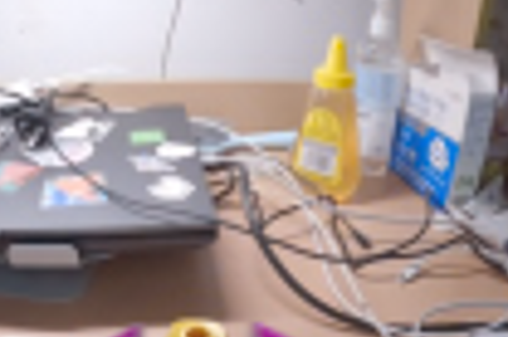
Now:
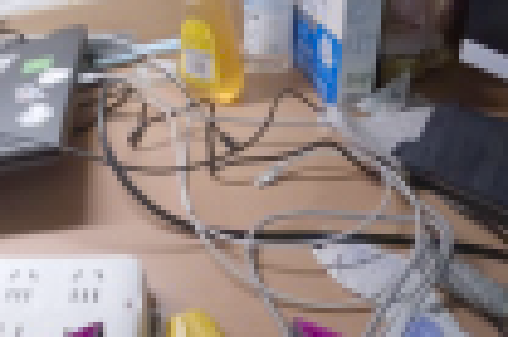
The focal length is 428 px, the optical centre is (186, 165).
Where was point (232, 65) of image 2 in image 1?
[353, 162]
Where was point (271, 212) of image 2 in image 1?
[429, 306]
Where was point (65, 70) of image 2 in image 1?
[186, 146]
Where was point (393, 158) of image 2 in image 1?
out of view
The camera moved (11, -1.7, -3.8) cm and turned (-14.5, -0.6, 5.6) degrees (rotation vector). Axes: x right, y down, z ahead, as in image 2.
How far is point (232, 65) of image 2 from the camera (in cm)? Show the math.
Same point in image 1: (353, 162)
Lens distortion: too large to triangulate
Depth ≈ 40.3 cm
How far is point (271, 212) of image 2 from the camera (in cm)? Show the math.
Same point in image 1: (429, 306)
Lens distortion: too large to triangulate
Depth ≈ 30.3 cm
